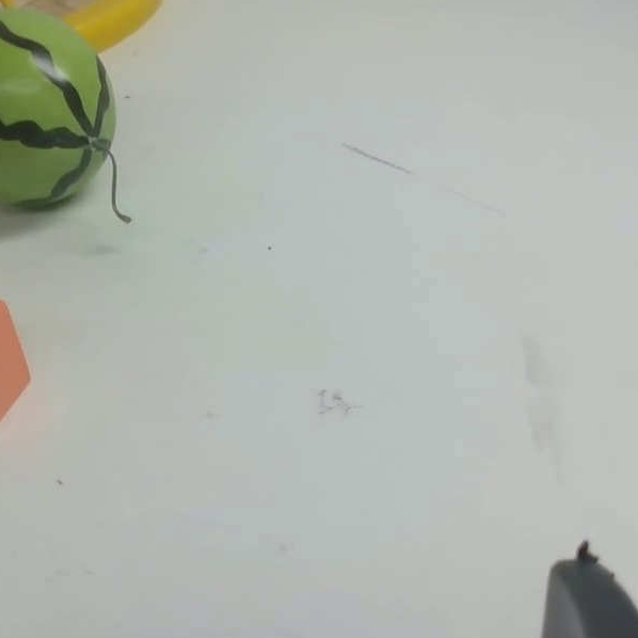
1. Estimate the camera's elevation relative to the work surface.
The camera is at 21.8 cm.
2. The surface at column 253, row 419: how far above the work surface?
It's 0.0 cm up.
